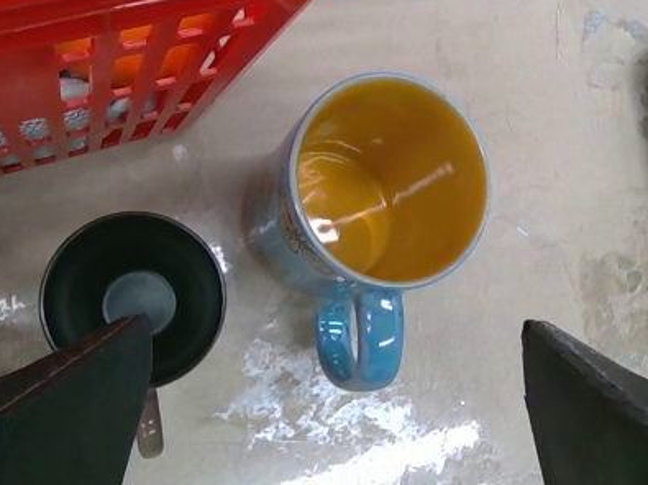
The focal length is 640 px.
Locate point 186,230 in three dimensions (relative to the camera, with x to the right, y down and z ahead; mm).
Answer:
(-53, -5, 252)

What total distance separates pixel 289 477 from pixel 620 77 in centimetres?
33.5

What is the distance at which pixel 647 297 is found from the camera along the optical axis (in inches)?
16.09

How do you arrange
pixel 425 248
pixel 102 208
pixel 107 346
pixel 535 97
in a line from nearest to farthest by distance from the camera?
pixel 107 346 < pixel 425 248 < pixel 102 208 < pixel 535 97

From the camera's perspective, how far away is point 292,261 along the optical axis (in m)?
0.307

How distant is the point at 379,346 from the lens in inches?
9.90

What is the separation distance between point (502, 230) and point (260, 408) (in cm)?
17.7

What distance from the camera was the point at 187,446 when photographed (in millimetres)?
327

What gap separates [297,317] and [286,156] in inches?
4.82

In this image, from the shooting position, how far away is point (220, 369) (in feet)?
1.098

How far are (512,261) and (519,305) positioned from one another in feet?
0.089

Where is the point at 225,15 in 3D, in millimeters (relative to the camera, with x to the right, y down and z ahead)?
(-26, -60, 171)

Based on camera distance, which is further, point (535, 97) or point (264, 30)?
point (535, 97)

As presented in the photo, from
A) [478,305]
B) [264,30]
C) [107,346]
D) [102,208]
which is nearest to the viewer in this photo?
[107,346]

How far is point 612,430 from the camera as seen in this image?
0.305 ft

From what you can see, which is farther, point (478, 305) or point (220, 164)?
point (478, 305)

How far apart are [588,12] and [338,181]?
0.734ft

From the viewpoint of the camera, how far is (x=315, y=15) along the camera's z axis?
36.9 cm

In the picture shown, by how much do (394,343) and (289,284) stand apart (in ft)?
0.344

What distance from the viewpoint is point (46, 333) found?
0.773ft

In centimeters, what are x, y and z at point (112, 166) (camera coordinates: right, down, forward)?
(-10.7, -3.9, 33.1)

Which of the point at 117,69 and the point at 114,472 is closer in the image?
the point at 114,472

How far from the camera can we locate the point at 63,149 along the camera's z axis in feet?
0.943
